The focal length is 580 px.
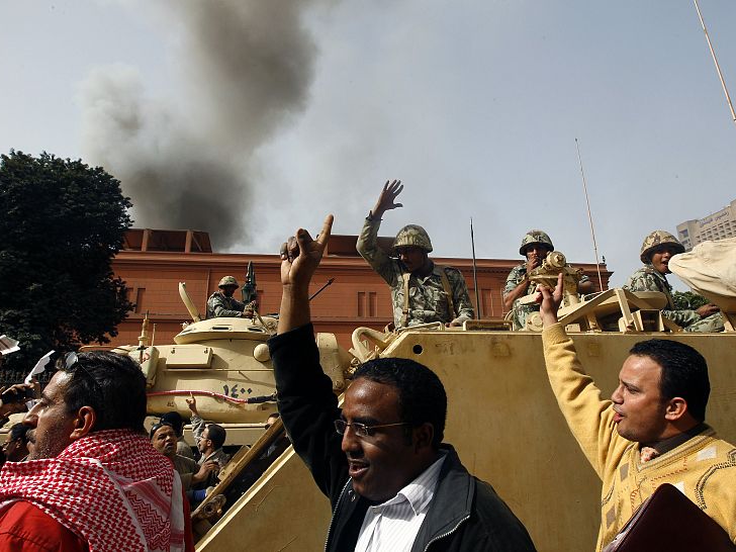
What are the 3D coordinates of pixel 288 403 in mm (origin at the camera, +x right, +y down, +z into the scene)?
(-284, 458, 2088)

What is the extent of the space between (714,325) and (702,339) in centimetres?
96

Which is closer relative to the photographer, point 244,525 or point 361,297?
point 244,525

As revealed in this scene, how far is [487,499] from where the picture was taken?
1.46 meters

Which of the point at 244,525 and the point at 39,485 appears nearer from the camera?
the point at 39,485

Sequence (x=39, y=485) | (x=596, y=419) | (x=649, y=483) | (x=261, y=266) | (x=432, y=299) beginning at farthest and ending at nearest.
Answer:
(x=261, y=266) → (x=432, y=299) → (x=596, y=419) → (x=649, y=483) → (x=39, y=485)

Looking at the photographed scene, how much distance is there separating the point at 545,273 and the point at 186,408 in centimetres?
615

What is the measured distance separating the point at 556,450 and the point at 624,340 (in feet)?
2.91

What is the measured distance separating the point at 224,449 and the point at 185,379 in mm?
1239

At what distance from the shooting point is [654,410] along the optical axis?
1955 mm

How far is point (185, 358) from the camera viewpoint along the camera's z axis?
8581 millimetres

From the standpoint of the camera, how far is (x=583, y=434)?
2.43 metres

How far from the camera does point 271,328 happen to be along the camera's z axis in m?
9.21

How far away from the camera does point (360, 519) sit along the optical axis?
66.2 inches

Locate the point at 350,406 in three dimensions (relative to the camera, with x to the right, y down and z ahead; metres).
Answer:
(-0.05, 0.38, 1.69)

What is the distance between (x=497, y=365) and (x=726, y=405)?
4.84 ft

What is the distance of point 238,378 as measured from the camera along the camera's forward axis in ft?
28.1

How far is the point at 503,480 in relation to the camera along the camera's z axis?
337cm

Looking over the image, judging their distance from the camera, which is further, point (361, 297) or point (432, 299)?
point (361, 297)

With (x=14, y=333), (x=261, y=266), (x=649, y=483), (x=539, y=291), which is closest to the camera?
(x=649, y=483)

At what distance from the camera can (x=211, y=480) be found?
5740 millimetres

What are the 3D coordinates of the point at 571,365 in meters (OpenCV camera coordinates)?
(0.93, 0.41, 2.65)

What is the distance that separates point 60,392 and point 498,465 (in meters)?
2.46
